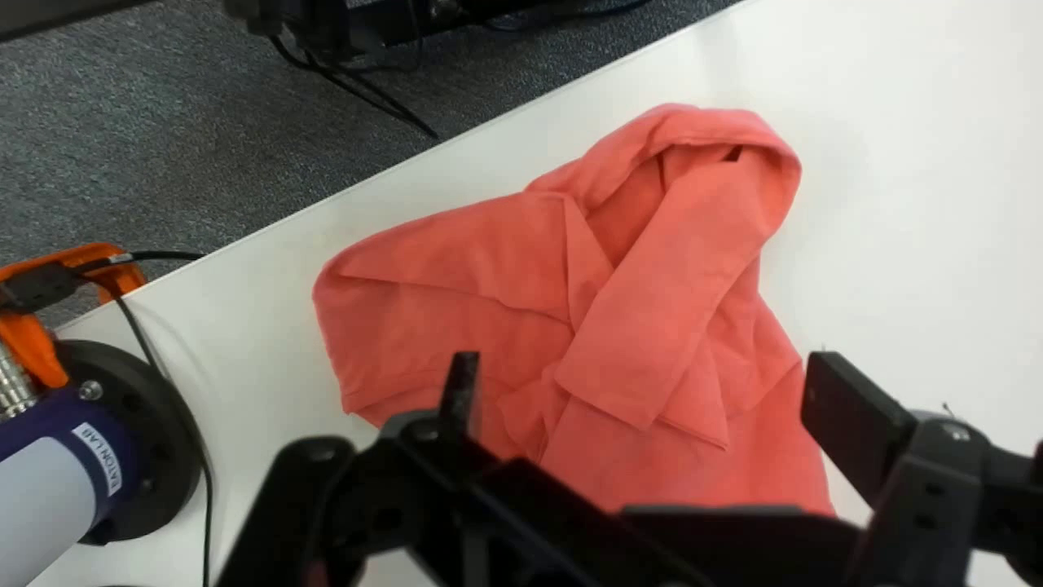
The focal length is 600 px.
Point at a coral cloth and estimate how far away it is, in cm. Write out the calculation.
Pixel: (619, 342)
Endpoints: (326, 350), (770, 308)
Size in the image = √((770 − 326)² + (350 − 308)²) = 446 px
Actual size ≈ 29.2 cm
Distance = focal length × actual size / size in the image = 600 × 29.2 / 446 = 39.3 cm
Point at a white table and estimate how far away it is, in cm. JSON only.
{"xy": [921, 179], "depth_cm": 37.1}
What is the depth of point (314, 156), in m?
1.153
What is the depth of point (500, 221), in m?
0.372
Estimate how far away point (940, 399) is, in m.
0.411
